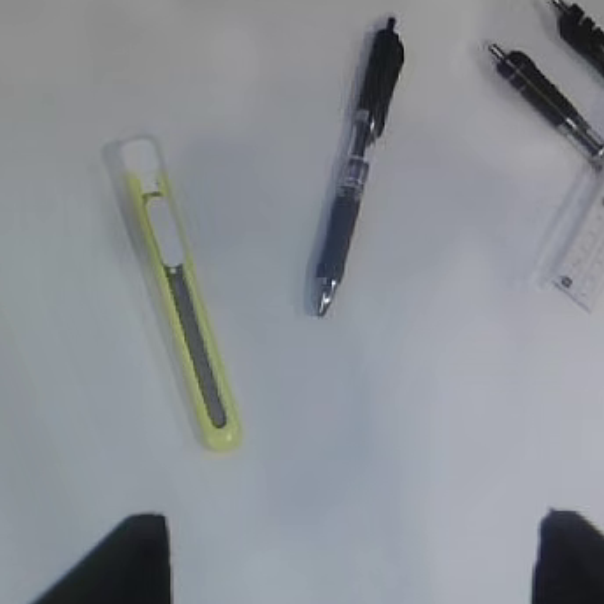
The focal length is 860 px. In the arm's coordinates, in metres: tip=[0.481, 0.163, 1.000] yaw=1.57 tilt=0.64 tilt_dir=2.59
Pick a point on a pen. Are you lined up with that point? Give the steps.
Pen: at (385, 60)
Where the gripper would land if lowered vertically: (124, 521)
Gap right in the picture ≈ 0.105 m
Gap up in the picture ≈ 0.206 m
Picture right, in the arm's axes = (cos(yaw), sin(yaw)) = (cos(1.57), sin(1.57)) = (0.001, 1.000)
Picture up, in the arm's axes = (-sin(yaw), cos(yaw)) = (-1.000, 0.001)
Move = gap right · picture right + gap up · picture up = 0.105 · (0.001, 1.000) + 0.206 · (-1.000, 0.001) = (-0.206, 0.105) m
Target = tip + move = (0.481, 0.163) + (-0.206, 0.105) = (0.275, 0.268) m
Distance to move = √((-0.206)² + 0.105²) = 0.231 m
Lined up (within 0.02 m)? 0.231 ≥ 0.02, so no
